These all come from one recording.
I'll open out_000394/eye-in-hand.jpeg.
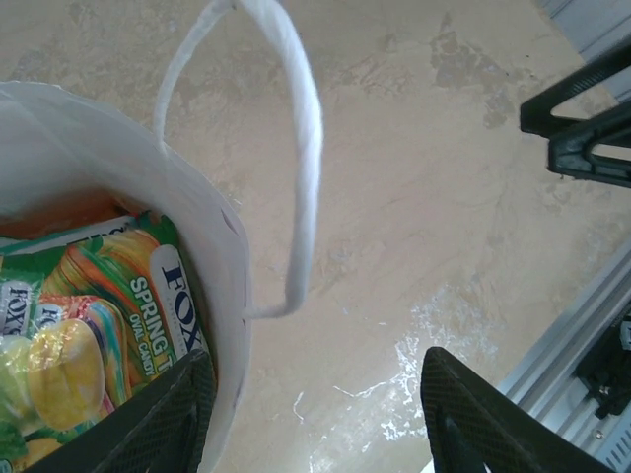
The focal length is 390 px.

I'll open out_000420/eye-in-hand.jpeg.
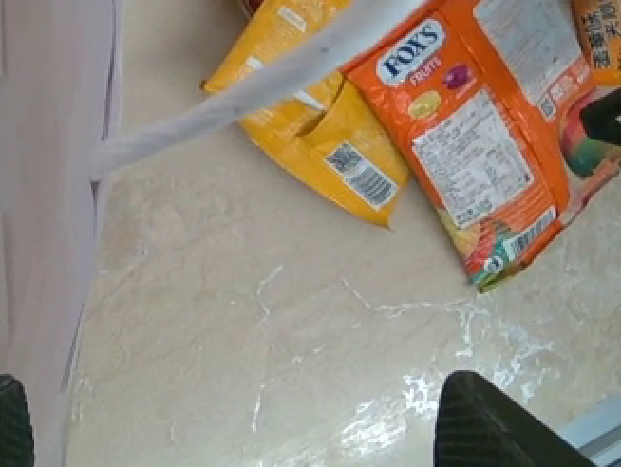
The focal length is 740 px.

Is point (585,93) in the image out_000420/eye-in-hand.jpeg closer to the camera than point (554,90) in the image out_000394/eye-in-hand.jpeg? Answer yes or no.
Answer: No.
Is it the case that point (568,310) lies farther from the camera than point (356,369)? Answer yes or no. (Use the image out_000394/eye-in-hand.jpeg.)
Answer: Yes.
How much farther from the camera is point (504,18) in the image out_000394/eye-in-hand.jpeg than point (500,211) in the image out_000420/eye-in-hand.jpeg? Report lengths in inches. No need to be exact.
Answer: 6
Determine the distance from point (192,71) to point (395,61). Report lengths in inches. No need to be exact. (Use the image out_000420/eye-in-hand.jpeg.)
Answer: 4
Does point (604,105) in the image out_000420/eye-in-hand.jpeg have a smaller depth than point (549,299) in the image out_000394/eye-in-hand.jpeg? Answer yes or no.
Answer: Yes.
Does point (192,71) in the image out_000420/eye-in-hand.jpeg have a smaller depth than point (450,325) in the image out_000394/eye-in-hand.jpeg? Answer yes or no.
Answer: Yes.
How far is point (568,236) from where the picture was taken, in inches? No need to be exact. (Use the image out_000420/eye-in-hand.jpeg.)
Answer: 18
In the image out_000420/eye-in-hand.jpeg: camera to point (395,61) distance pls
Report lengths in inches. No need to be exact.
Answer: 14
